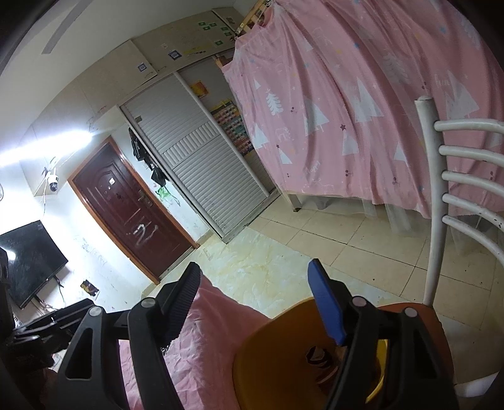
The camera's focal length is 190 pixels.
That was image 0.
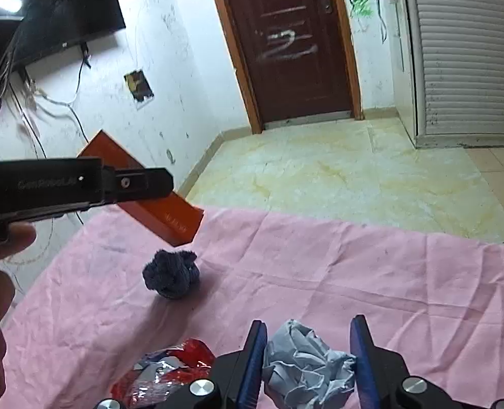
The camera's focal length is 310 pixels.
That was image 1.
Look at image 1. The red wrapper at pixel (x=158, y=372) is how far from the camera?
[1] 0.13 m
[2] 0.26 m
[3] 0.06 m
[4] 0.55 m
1
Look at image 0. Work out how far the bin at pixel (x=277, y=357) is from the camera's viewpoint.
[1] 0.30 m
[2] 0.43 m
1
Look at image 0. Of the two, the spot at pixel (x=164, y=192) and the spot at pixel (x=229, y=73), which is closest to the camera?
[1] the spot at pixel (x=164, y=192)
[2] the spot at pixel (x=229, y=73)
2
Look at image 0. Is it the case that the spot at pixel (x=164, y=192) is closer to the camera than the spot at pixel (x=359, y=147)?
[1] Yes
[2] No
2
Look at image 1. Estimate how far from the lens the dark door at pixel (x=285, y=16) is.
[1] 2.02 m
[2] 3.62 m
1
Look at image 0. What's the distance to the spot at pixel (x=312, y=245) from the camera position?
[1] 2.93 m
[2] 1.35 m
2
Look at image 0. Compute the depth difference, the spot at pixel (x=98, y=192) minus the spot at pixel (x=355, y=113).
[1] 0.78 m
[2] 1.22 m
2
